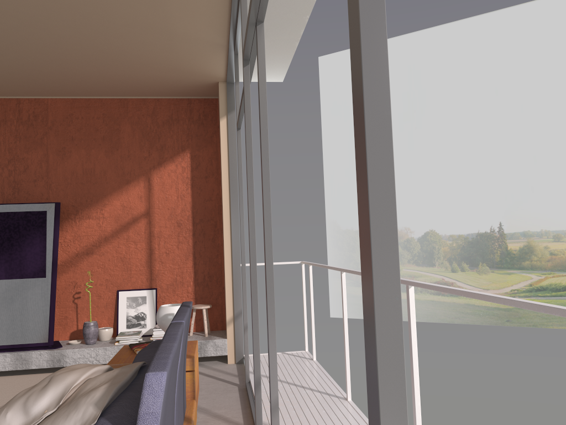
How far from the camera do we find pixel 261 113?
2.35 meters

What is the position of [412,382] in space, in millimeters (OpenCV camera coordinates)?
(655, 857, 2478)

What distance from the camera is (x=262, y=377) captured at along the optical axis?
4522 mm

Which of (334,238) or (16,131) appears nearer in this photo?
(16,131)

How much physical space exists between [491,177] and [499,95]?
333 centimetres

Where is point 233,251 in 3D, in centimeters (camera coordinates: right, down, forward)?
(-55, 43, 545)

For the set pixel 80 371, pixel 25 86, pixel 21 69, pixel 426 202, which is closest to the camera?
pixel 80 371

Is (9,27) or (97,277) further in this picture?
(97,277)

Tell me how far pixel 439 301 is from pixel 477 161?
6063 millimetres

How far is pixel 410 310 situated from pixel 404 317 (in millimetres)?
20028

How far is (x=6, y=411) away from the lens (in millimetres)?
1977

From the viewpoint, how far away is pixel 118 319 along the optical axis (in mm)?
5741

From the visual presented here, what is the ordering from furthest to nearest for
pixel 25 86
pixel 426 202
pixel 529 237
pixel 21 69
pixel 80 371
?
pixel 426 202
pixel 529 237
pixel 25 86
pixel 21 69
pixel 80 371

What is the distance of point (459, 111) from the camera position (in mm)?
20587

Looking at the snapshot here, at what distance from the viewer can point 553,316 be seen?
18.5m

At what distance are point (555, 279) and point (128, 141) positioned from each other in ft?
58.5

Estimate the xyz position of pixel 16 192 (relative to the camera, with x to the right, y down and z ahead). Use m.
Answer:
(-3.13, -0.24, 5.75)

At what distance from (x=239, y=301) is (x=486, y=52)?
736 inches

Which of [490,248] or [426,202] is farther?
[426,202]

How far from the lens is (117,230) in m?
5.88

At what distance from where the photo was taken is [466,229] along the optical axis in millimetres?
20275

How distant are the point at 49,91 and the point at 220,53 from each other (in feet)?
7.49

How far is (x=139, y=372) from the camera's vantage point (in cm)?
220
